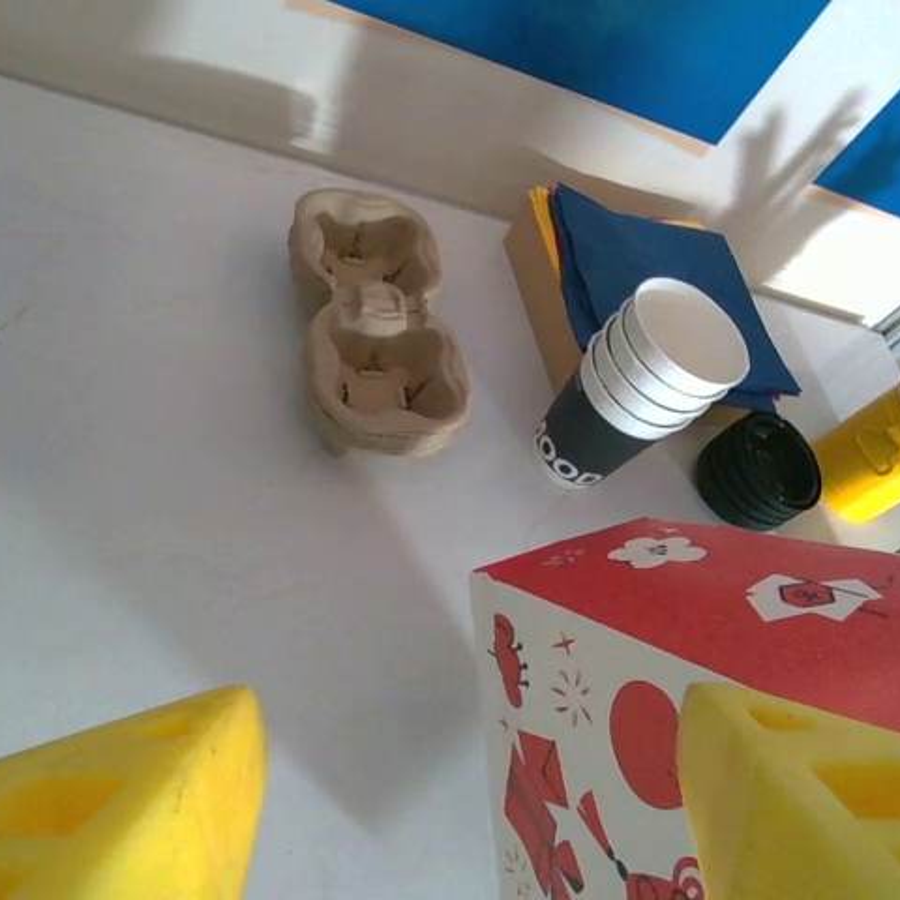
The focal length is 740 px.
The lateral correction needed for the red-printed paper bag @ (795, 629) is to the right.
The approach depth from the fingertips to the red-printed paper bag @ (795, 629) is about 11.0cm.
